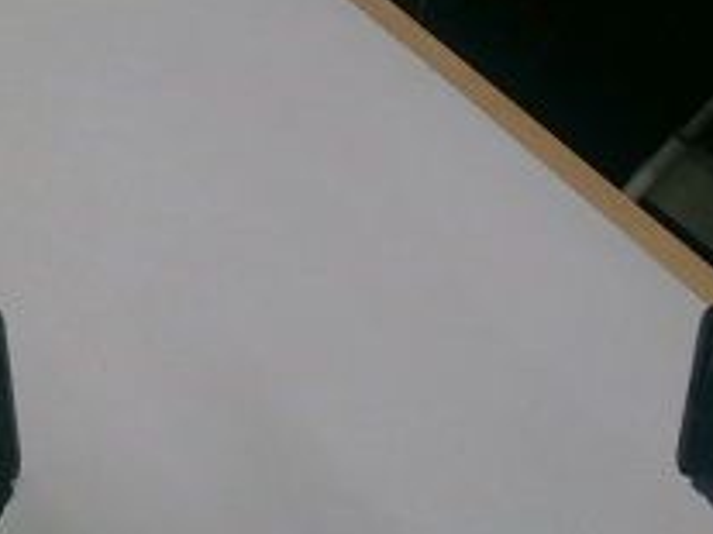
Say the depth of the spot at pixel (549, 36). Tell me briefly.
The spot at pixel (549, 36) has a depth from the camera of 1605 mm.
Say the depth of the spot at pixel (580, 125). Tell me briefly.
The spot at pixel (580, 125) has a depth from the camera of 1662 mm.
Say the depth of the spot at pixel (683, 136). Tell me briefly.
The spot at pixel (683, 136) has a depth from the camera of 1575 mm.
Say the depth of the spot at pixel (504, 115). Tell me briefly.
The spot at pixel (504, 115) has a depth from the camera of 496 mm.
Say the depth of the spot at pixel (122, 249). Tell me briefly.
The spot at pixel (122, 249) has a depth from the camera of 223 mm.
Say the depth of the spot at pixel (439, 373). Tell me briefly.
The spot at pixel (439, 373) has a depth from the camera of 254 mm.
